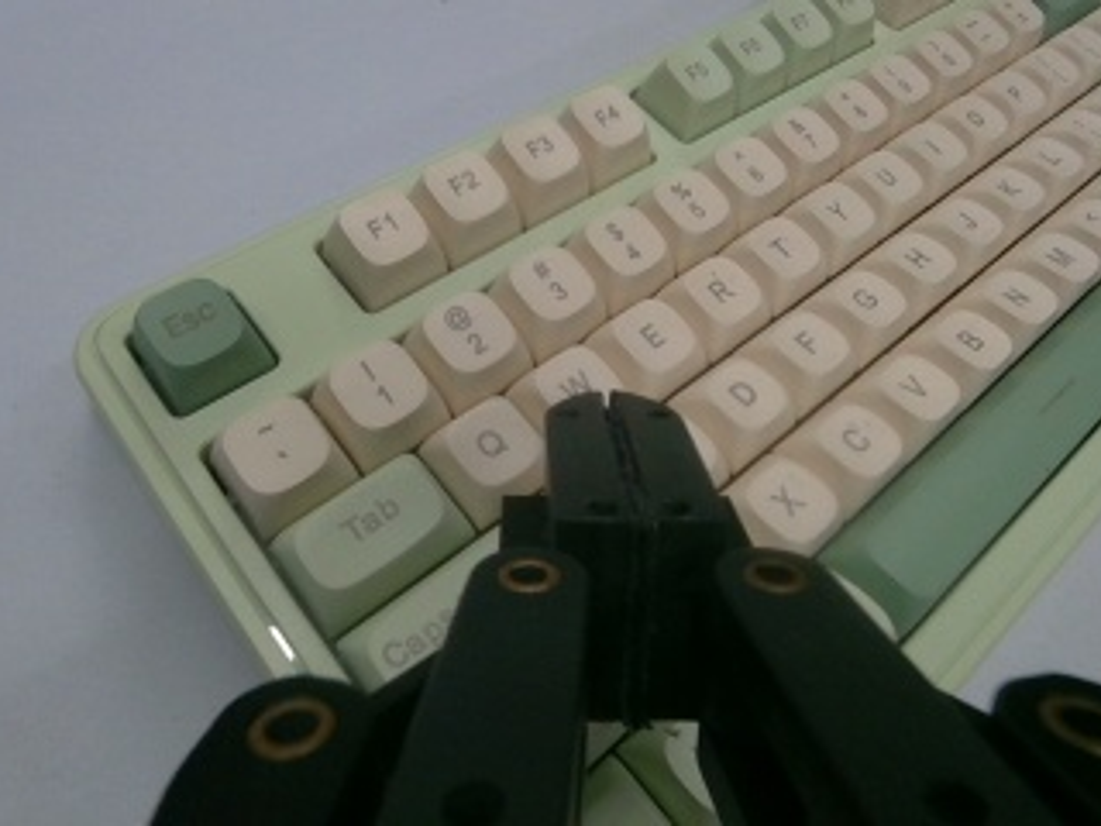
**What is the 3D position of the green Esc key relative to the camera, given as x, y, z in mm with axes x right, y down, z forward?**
-53, -10, 122

